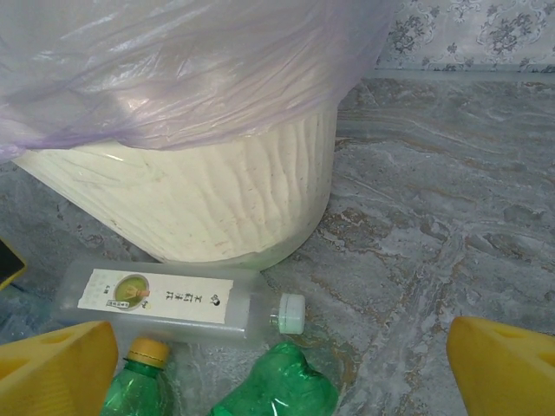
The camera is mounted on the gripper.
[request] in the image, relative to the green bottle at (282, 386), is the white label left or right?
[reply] Left
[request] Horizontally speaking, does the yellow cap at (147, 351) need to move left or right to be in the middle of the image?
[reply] Right
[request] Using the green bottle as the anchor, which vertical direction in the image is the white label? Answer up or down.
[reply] Up
